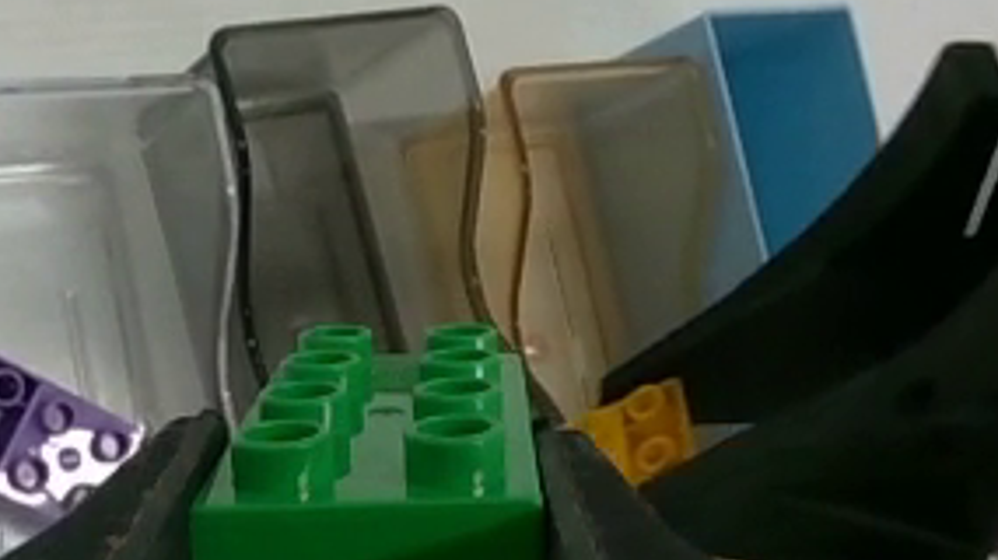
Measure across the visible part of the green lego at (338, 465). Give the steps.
True span ≈ 3.0 cm
Endpoints: (222, 465), (534, 465)
Span in the image = 534 - 222 = 312 px
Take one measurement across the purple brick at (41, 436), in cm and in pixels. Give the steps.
True span ≈ 3.1 cm
Endpoints: (8, 503), (64, 390)
Span in the image = √((64 - 8)² + (503 - 390)²) = 126 px
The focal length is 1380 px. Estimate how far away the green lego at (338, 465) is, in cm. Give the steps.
Depth = focal length × true span / span in the image = 1380 × 3.0 / 312 = 13.3 cm
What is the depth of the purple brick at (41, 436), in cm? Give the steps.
Depth = focal length × true span / span in the image = 1380 × 3.1 / 126 = 34.0 cm
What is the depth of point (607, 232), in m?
0.484
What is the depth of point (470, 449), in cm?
12.9
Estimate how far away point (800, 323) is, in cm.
31.8
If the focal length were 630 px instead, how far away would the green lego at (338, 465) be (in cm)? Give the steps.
Depth = focal length × true span / span in the image = 630 × 3.0 / 312 = 6.1 cm
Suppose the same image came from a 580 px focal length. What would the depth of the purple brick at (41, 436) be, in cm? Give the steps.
Depth = focal length × true span / span in the image = 580 × 3.1 / 126 = 14.3 cm
